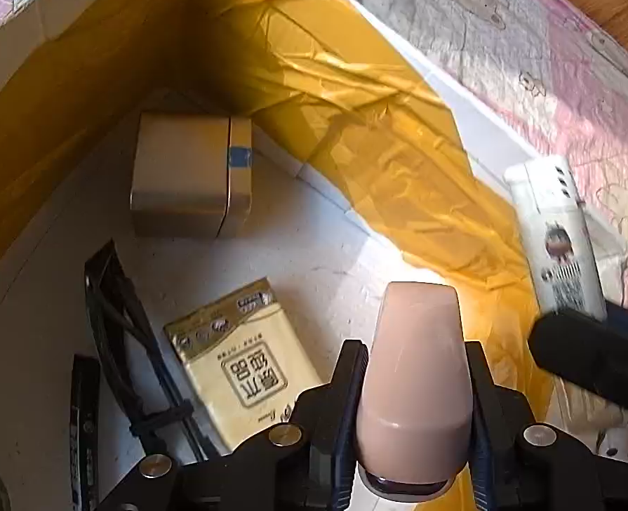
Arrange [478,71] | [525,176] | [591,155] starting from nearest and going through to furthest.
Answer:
1. [525,176]
2. [478,71]
3. [591,155]

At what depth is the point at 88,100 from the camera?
6.11 inches

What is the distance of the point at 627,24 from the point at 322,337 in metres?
0.548

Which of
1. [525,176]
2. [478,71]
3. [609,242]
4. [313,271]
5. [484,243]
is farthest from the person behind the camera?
[478,71]

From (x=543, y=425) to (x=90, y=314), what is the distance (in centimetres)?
15.3

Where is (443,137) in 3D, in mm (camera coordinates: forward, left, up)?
(154, -48, 45)

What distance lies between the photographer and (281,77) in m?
0.172

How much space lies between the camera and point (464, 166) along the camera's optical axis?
0.525 feet

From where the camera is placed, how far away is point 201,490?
0.242ft

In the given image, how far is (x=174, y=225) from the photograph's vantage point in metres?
0.189

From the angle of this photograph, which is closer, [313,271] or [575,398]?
[575,398]

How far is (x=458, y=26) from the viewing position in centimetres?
32.7

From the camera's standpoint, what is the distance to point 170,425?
177 mm

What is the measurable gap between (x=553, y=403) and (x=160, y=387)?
0.167m

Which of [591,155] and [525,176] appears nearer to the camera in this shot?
[525,176]

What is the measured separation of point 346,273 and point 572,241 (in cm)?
14.5

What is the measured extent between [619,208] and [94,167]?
1.423ft

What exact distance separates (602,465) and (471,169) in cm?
12.3

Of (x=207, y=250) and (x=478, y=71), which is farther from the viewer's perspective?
(x=478, y=71)

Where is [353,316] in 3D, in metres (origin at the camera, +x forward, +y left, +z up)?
(0.228, -0.021, -0.033)

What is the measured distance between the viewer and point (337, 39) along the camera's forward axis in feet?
0.460

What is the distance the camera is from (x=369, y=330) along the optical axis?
0.229m

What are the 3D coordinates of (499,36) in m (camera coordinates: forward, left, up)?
(0.345, -0.168, 0.211)
